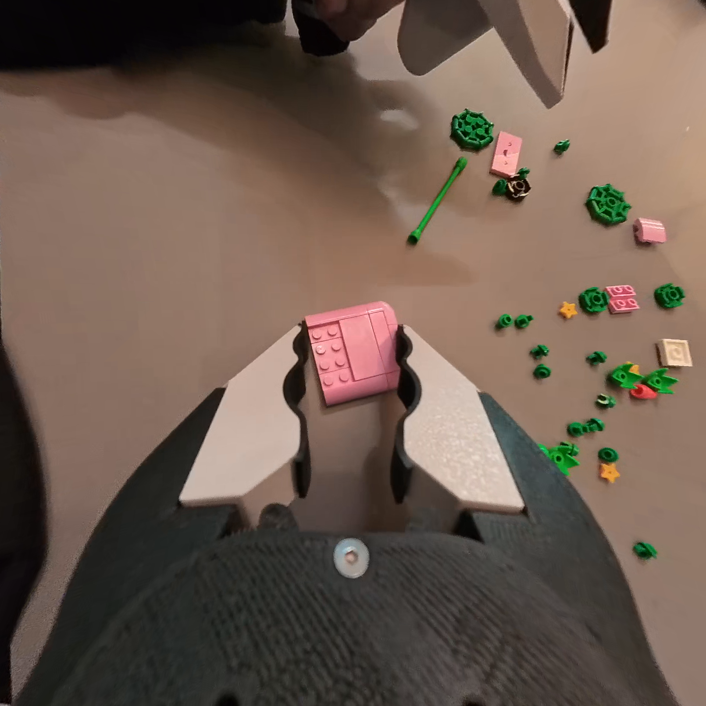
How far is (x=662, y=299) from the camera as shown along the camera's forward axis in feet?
0.61

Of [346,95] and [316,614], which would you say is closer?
[316,614]

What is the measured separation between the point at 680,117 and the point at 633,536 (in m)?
0.30

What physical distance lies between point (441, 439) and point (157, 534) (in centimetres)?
6.4

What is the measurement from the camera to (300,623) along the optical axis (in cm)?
4.3

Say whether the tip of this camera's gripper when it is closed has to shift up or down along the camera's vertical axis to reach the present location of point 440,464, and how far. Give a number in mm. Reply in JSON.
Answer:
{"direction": "down", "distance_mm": 41}

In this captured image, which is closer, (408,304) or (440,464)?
(440,464)

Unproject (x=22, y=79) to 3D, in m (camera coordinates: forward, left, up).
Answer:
(0.166, 0.185, 0.153)

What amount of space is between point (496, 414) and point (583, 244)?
17.5cm

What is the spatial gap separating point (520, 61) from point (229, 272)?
0.16 metres

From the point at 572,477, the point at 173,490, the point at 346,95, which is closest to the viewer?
the point at 173,490

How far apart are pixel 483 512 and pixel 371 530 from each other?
0.10m

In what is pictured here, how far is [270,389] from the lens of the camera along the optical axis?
0.09 meters

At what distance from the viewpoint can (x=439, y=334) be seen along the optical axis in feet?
0.55

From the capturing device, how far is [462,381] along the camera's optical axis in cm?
9.6

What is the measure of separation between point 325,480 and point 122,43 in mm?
278

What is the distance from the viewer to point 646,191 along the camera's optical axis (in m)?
0.21

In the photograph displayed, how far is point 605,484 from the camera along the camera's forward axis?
0.524ft

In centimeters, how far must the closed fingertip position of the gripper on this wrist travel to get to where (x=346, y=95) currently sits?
15.7

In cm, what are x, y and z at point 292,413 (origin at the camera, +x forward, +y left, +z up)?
(8.3, 1.7, -1.7)

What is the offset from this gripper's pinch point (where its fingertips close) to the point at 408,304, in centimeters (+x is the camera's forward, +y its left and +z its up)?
(1.5, -3.2, 1.3)

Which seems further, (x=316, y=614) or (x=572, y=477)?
(x=572, y=477)

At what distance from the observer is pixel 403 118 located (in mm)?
194

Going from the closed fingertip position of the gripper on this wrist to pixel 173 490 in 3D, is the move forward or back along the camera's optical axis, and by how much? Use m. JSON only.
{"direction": "back", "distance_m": 0.089}

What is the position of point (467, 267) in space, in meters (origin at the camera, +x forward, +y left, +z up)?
(0.177, -0.068, 0.051)

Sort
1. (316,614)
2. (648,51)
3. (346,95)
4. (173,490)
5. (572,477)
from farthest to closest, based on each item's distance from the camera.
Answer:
(648,51) > (346,95) > (572,477) > (173,490) > (316,614)

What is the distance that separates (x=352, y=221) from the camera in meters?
0.17
